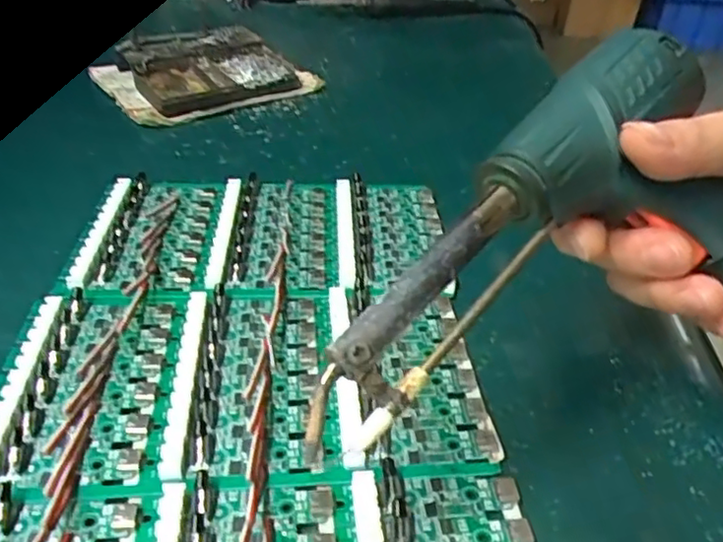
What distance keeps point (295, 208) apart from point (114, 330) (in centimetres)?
12.5

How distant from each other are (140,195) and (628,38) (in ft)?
0.86

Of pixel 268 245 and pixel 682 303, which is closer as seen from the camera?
pixel 682 303

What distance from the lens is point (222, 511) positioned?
214mm

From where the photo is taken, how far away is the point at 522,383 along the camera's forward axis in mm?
270

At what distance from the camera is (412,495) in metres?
0.22

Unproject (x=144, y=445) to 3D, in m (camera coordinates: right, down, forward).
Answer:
(-0.079, 0.063, 0.234)

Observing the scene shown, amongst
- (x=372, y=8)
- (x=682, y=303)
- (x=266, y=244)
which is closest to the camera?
(x=682, y=303)

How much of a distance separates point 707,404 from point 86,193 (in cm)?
33.6

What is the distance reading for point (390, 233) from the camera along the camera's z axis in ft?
1.14

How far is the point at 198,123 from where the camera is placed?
45.4 centimetres

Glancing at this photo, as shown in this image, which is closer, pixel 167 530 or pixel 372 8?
pixel 167 530

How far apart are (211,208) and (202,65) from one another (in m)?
0.20

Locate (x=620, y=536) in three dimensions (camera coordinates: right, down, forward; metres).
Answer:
(0.086, 0.088, 0.215)

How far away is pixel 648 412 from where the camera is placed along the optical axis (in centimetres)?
25.7

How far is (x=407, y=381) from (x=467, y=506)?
0.06m

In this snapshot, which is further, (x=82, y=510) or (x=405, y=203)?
(x=405, y=203)

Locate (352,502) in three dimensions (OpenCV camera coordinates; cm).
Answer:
(-0.3, 7.8, 21.9)

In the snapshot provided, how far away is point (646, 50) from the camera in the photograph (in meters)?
0.23

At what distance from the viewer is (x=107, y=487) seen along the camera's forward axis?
0.719ft

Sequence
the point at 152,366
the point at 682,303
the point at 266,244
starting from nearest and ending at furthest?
the point at 682,303, the point at 152,366, the point at 266,244

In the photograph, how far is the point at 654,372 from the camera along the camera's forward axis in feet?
0.90

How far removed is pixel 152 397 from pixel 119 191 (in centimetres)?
16.0
